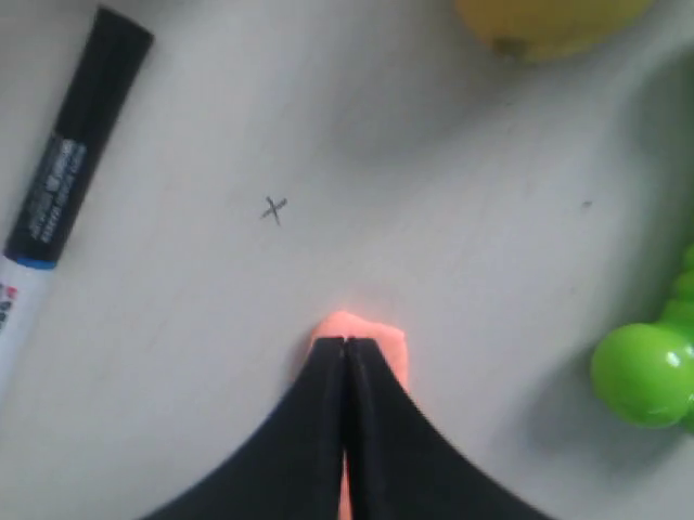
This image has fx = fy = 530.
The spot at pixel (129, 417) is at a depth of 7 inches.
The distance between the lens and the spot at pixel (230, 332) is 7 inches.
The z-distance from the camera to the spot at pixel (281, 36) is 7 inches.
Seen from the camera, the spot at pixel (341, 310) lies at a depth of 7 inches.
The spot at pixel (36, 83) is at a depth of 6 inches.
